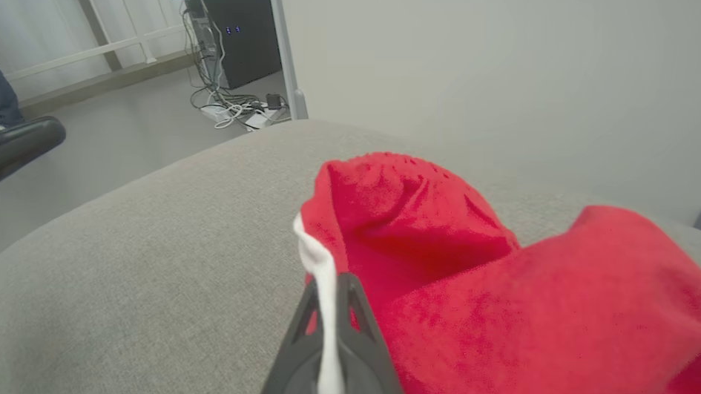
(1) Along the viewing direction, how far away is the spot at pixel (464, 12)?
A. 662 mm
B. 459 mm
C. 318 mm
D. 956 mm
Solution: A
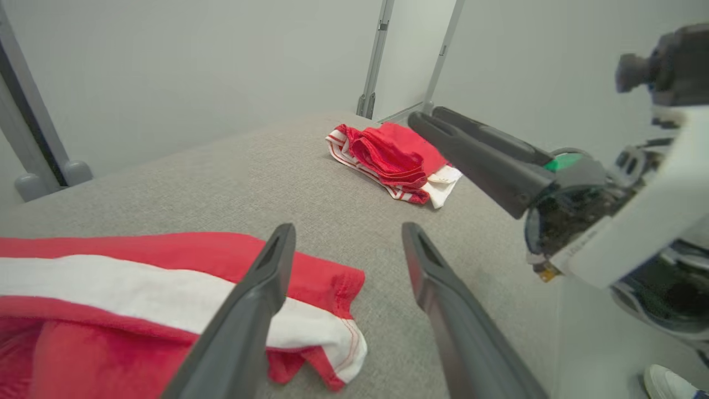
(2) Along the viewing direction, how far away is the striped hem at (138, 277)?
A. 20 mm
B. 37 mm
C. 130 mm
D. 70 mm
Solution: C
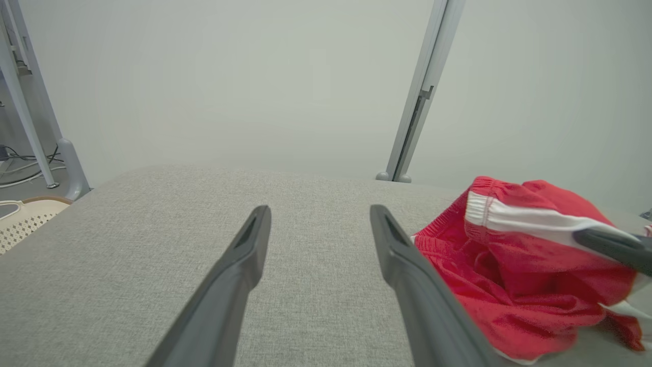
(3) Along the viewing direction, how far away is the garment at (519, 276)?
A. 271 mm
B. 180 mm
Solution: B
